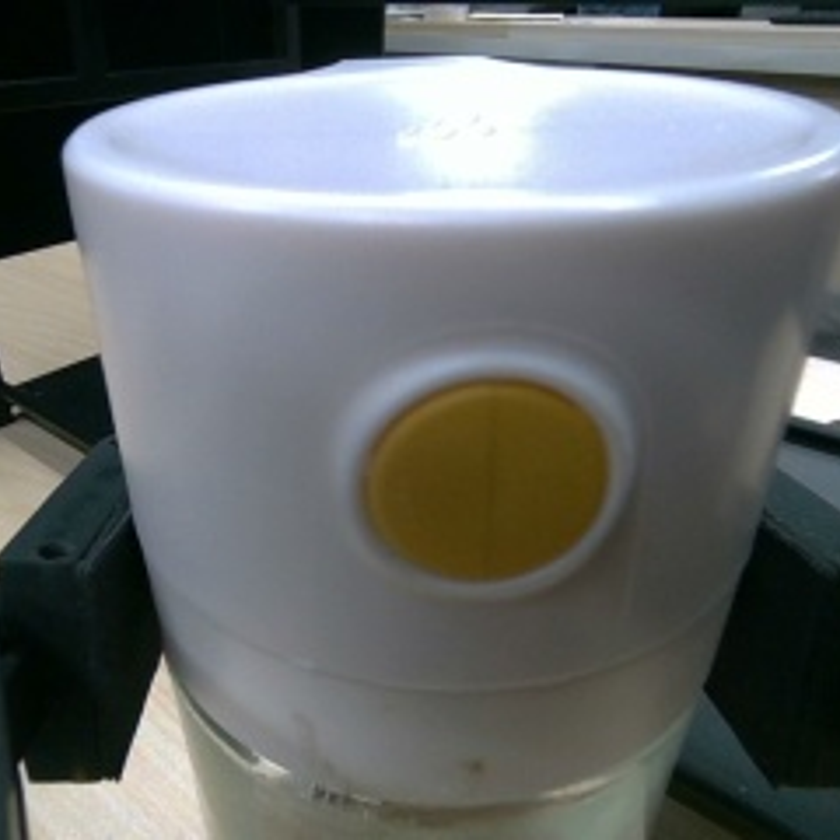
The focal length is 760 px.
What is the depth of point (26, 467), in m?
0.30
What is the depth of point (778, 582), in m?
0.07
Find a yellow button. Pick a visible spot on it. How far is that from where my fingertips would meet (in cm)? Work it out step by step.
Where the fingertips would meet: at (402, 464), depth ≈ 11.2 cm
Yellow button: at (488, 463), depth ≈ 5.0 cm
Forward = object depth − fingertip depth = 5.0 − 11.2 = -6.2 cm
Right of the fingertips ≈ 0.1 cm
Down from the fingertips ≈ -0.4 cm
Straight-line distance = √(forward² + right² + down²) = √((-6.2)² + 0.1² + (-0.4)²) = 6.2 cm
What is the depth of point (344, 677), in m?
0.06
